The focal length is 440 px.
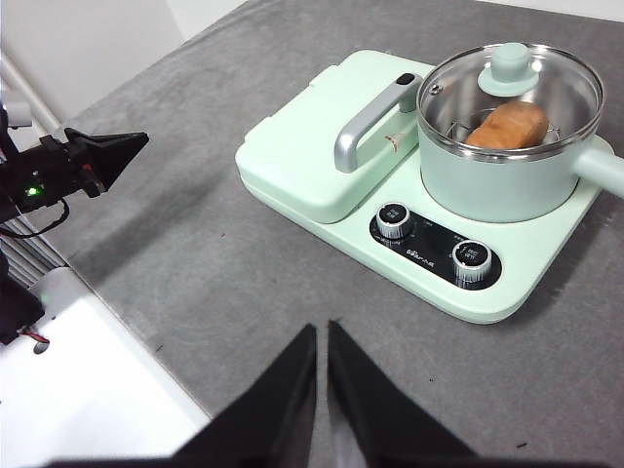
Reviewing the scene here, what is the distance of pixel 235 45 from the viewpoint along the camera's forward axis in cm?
88.4

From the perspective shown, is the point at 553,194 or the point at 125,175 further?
the point at 125,175

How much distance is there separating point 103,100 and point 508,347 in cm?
82.0

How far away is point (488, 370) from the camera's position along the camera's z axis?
396 millimetres

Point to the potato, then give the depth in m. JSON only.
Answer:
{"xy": [509, 126], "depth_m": 0.385}

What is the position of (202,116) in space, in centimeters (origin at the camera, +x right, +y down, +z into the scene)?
(-20.0, -19.7, 74.9)

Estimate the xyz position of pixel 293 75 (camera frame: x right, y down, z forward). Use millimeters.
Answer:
(-45, -275, 770)

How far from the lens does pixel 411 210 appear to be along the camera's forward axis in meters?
0.46

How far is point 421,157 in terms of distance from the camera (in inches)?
17.62

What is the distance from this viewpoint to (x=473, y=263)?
386 mm

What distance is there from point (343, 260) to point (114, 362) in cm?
27.5

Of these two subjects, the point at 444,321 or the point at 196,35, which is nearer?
the point at 444,321

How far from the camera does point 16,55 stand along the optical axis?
4.202ft

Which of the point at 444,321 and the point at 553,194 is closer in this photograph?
the point at 553,194

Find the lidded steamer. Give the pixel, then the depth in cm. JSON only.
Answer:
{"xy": [497, 166], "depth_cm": 36.8}

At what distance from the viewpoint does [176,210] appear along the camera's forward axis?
61.6 centimetres

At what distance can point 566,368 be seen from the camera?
384 millimetres

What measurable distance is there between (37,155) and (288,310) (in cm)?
29.7

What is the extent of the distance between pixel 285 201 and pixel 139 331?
221 mm
